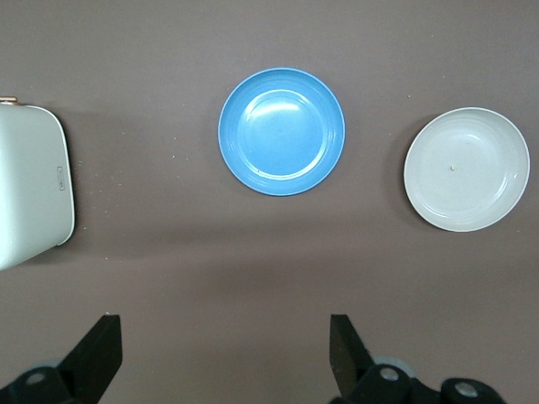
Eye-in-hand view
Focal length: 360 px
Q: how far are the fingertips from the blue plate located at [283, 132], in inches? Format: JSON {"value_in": 17.2}
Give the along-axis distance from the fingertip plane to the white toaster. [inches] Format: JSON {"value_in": 12.3}
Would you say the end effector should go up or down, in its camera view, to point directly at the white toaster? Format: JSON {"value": "up"}
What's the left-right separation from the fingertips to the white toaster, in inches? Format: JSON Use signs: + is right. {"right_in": -11.4}
